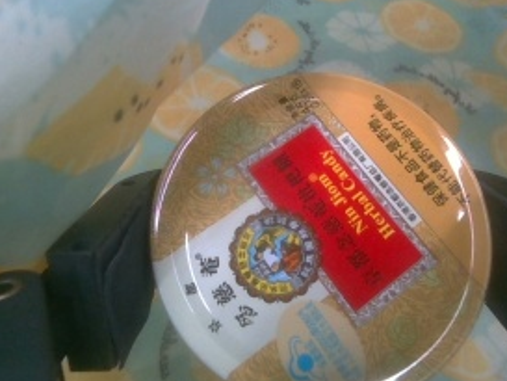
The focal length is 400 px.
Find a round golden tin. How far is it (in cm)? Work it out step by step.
Location: (316, 233)
Endpoints: (153, 232), (489, 232)
Apparent span = 489 - 153 = 336 px
Physical span ≈ 6.0 cm
Depth = focal length × physical span / apparent span = 400 × 6.0 / 336 = 7.1 cm
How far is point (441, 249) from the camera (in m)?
0.071
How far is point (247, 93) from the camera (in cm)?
8.0
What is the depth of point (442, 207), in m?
0.073
